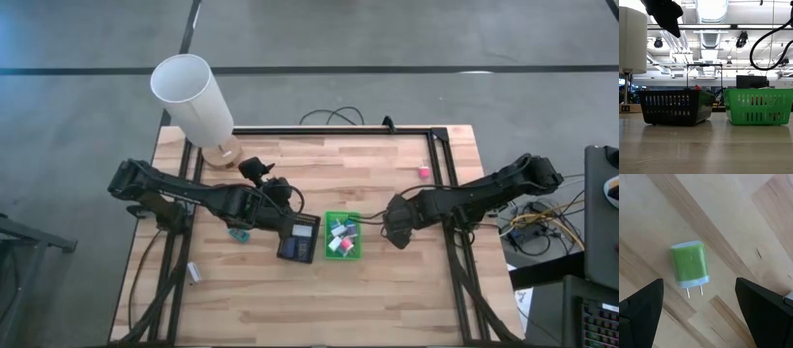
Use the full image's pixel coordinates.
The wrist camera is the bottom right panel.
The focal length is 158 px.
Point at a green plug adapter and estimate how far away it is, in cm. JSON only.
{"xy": [689, 268], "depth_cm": 13.0}
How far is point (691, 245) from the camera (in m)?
0.127
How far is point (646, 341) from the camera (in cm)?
7.4
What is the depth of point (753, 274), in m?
0.173
